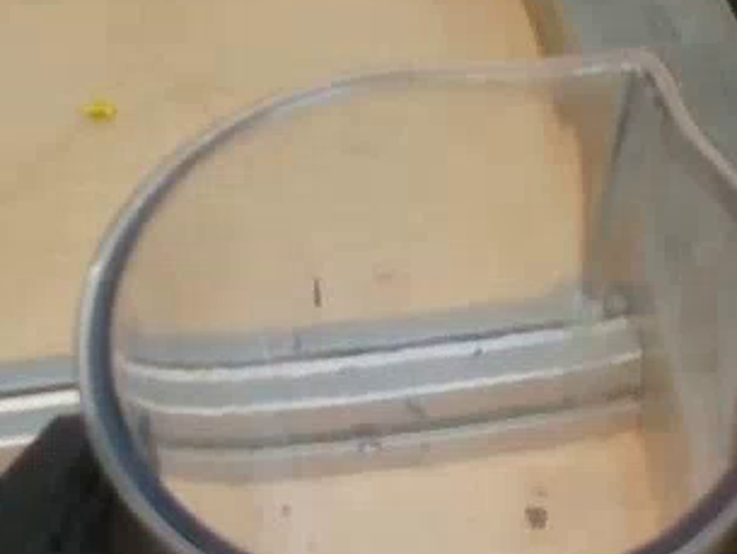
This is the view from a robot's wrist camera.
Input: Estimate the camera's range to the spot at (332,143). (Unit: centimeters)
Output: 12.1 cm.
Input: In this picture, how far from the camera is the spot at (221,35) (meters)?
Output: 0.542 m.
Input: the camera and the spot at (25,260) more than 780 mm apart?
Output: No.
